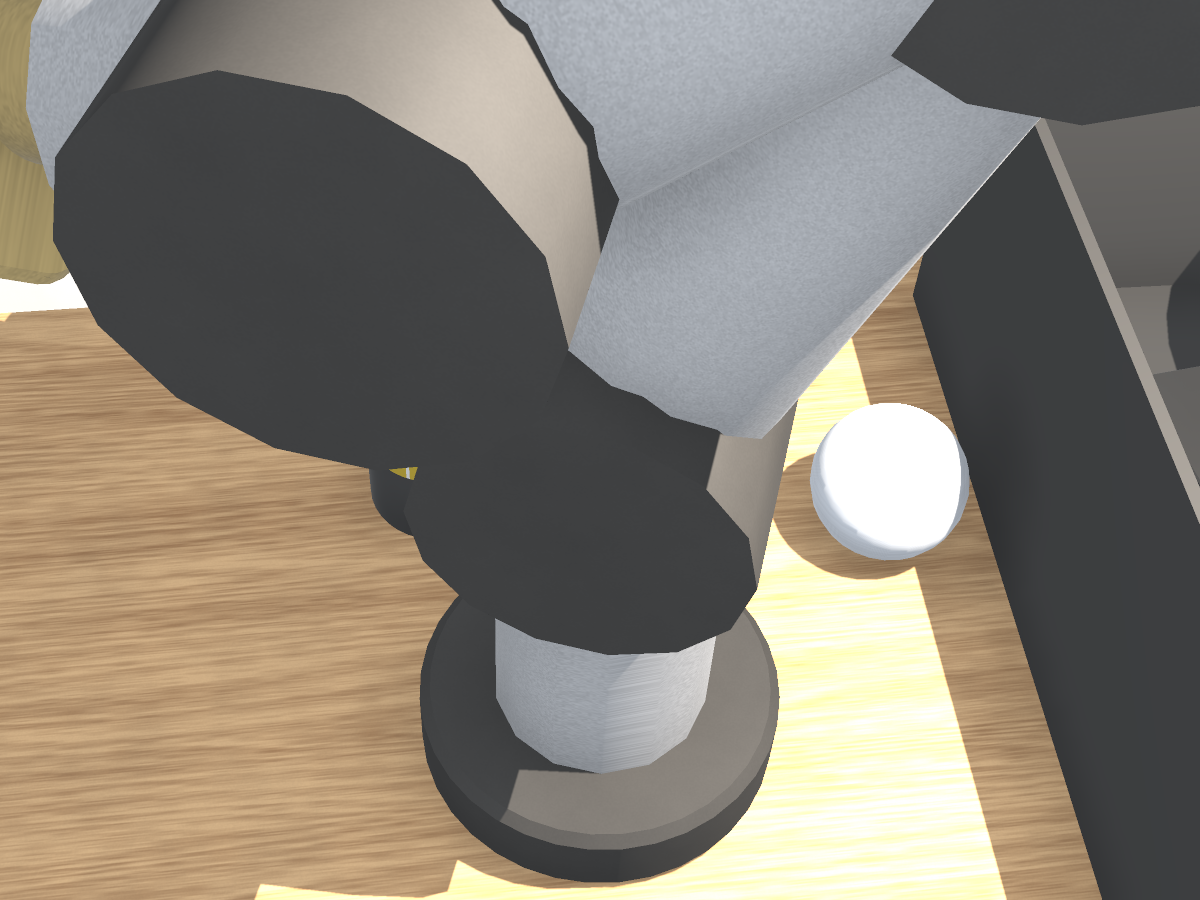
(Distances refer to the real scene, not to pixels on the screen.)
[request] How far do you reckon pixel (1053, 387) is from pixel (1015, 293)?
[reply] ~54mm
[request] In terms of distance to the camera, which is greater: pixel (963, 219) or pixel (143, 52)?
[reply] That's pixel (963, 219).
[request] The ball at (889, 481) is how far from the camera?
[reply] I'd say 694mm.
[request] Given pixel (671, 437) and pixel (683, 32), return the one farther from the camera.
[reply] Pixel (671, 437) is further.
